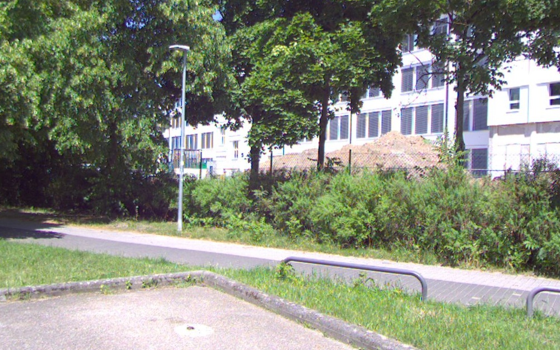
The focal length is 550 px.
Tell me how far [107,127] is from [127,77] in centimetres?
216

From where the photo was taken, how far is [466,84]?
12314 millimetres

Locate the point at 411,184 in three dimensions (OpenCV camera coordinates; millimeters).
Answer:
(2528, 185, 10973)

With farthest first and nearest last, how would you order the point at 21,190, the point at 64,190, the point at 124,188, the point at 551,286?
the point at 21,190, the point at 64,190, the point at 124,188, the point at 551,286

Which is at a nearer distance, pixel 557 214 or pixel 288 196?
pixel 557 214

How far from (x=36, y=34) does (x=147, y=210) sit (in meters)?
5.71

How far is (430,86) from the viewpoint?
54039 millimetres

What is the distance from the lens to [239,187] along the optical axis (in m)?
14.3

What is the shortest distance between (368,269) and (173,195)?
9167 mm

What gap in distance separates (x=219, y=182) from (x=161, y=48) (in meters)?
3.86

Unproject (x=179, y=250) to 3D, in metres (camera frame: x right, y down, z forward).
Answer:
(-1.68, 1.21, 9.07)

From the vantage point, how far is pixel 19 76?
12.8 m

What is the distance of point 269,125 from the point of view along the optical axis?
1346cm

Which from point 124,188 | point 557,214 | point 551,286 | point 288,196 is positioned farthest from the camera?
point 124,188

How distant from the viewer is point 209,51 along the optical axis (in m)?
15.1

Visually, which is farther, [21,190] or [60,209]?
[21,190]

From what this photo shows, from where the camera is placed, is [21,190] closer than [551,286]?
No

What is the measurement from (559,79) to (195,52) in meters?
11.6

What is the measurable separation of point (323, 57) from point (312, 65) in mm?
311

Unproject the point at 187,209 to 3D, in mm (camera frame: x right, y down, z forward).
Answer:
(-2371, 846, 13857)

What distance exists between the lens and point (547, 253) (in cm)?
984

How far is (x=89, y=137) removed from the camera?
15.0 metres

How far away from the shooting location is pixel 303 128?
13.2 m
